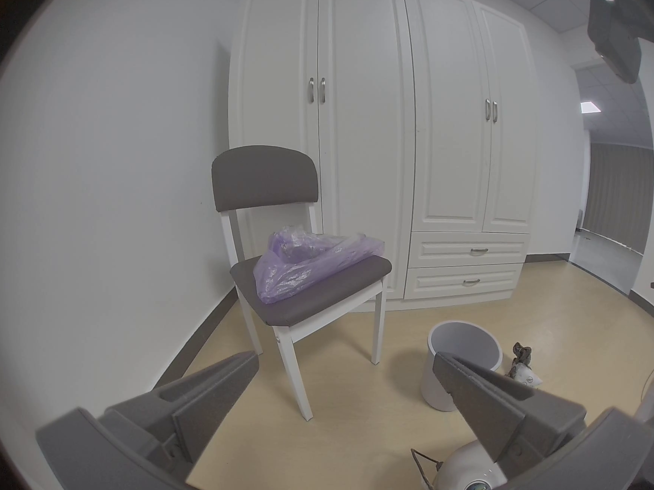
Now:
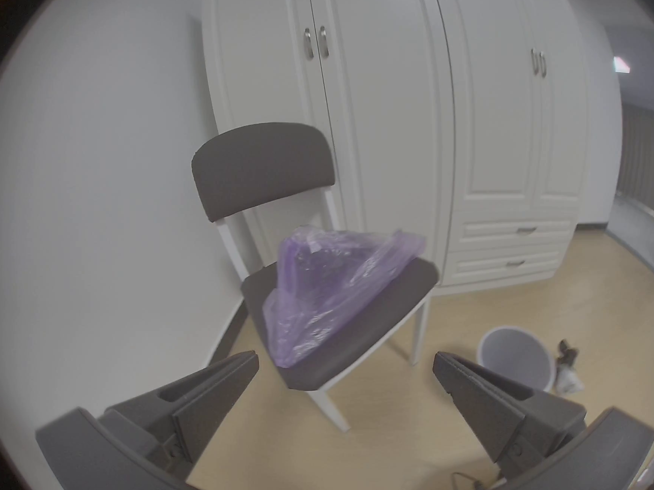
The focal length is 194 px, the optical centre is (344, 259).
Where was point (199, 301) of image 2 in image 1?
[183, 290]
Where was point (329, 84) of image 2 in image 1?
[322, 124]
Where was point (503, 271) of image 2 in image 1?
[461, 289]
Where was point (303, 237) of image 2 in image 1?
[288, 234]
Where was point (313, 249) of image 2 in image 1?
[295, 244]
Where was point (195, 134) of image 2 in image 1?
[205, 146]
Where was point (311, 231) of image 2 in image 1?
[295, 231]
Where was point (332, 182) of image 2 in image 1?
[316, 199]
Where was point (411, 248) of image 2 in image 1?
[371, 245]
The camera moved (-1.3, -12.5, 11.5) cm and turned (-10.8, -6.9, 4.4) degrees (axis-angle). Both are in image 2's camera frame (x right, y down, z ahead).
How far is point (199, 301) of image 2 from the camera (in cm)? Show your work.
Same point in image 1: (183, 290)
Lens distortion: too large to triangulate
Depth by eye ≈ 66.4 cm
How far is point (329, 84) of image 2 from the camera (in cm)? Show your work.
Same point in image 1: (322, 124)
Lens distortion: too large to triangulate
Depth by eye ≈ 45.7 cm
